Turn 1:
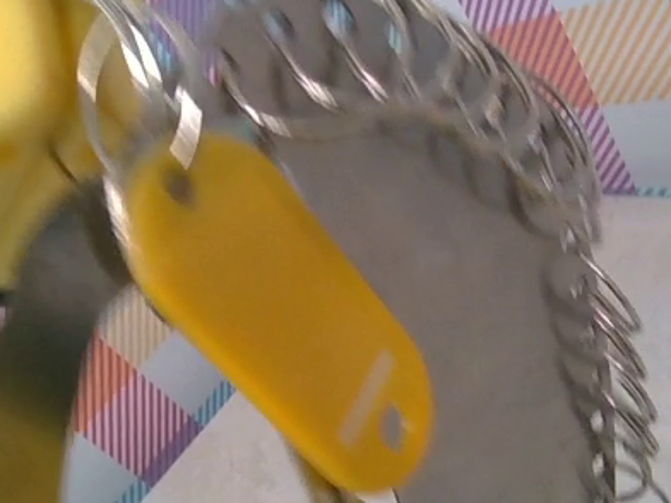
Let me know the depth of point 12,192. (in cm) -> I'd say 8.6 cm.
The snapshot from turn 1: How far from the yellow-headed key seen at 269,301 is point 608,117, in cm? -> Best guess: 54.1 cm.
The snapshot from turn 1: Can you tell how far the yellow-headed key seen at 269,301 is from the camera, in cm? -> About 7.6 cm from the camera.
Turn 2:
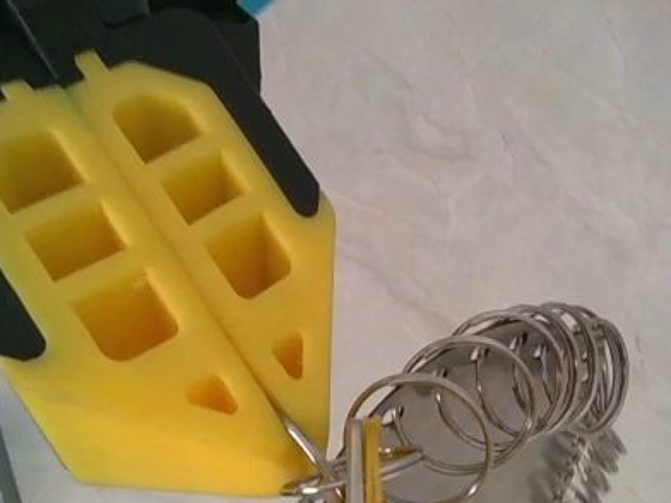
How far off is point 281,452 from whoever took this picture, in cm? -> Around 8.6 cm.
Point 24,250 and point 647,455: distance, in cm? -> Around 37.9 cm, point to point.
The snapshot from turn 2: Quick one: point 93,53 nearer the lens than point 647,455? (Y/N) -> Y
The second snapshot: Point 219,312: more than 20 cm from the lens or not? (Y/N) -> N
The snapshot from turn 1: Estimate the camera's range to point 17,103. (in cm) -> 7.2 cm.
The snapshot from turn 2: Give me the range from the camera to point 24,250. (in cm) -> Approximately 8.5 cm.
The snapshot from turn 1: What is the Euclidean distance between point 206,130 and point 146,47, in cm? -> I'd say 1.2 cm.
